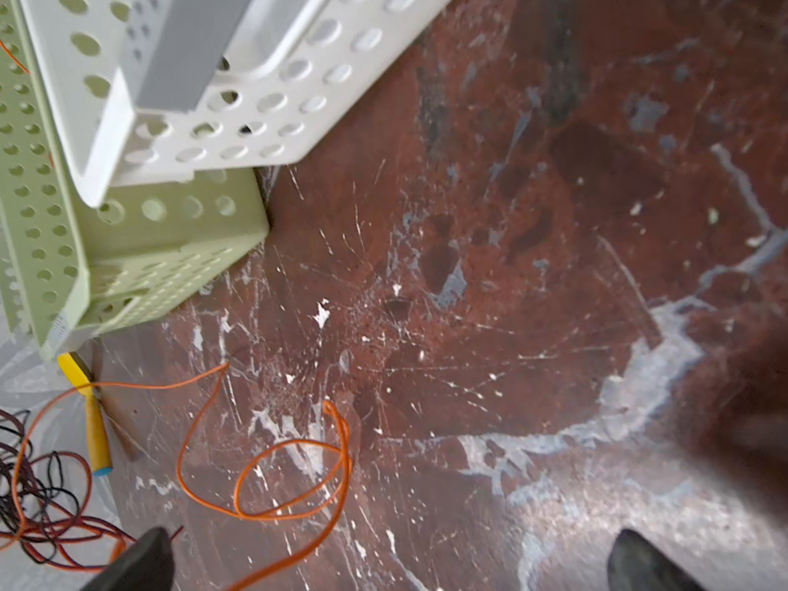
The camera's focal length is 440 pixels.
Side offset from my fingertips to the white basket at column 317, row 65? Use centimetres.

left 1.7 centimetres

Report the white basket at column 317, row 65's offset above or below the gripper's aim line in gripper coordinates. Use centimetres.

up 8.6 centimetres

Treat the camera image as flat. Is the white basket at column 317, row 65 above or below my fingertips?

above

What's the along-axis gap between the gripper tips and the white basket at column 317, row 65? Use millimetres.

78 millimetres

